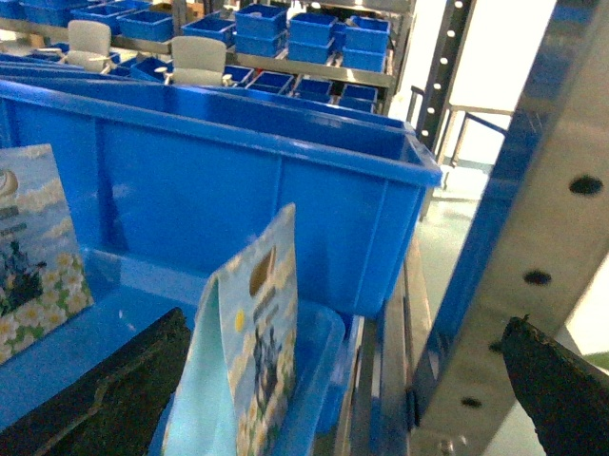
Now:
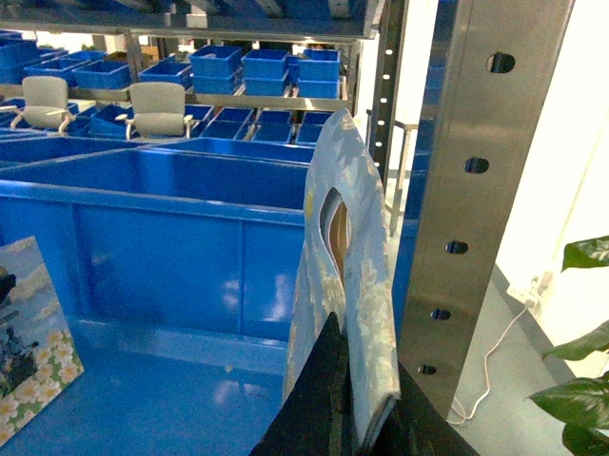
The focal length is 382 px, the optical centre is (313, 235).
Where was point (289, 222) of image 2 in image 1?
[337, 163]
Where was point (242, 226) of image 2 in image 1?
[281, 163]
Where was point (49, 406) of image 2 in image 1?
[51, 333]
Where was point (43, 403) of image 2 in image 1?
[45, 329]
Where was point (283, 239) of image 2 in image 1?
[326, 183]
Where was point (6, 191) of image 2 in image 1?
[26, 96]
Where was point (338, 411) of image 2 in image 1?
on the gripper
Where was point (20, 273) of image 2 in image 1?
[32, 182]
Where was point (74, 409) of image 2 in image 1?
[78, 341]
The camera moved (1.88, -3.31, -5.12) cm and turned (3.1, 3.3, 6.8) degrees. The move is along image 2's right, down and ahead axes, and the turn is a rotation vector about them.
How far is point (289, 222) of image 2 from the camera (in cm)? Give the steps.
In image 1: (337, 163)
Lens distortion: small
Corrected for the turn = (337, 163) rotated by (-3.1, -3.3, -6.8) degrees = (308, 183)
Parallax in y = 183 − 222 = -39 px
Pixels from centre = 183 − 235 = -52 px
Depth = (focal length × move down − pixels from centre × move ahead) / parallax = (382 × (-3.31) − (-52) × (-5.12)) / (-39) = (-1264.42 − 266.24) / (-39) = -1530.66 / (-39) = 39.2 cm
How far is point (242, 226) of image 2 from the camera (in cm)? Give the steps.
In image 1: (281, 163)
Lens distortion: small
Corrected for the turn = (281, 163) rotated by (-3.1, -3.3, -6.8) degrees = (252, 189)
Parallax in y = 189 − 226 = -37 px
Pixels from centre = 189 − 235 = -46 px
Depth = (focal length × move down − pixels from centre × move ahead) / parallax = (382 × (-3.31) − (-46) × (-5.12)) / (-37) = (-1264.42 − 235.52) / (-37) = -1499.94 / (-37) = 40.5 cm
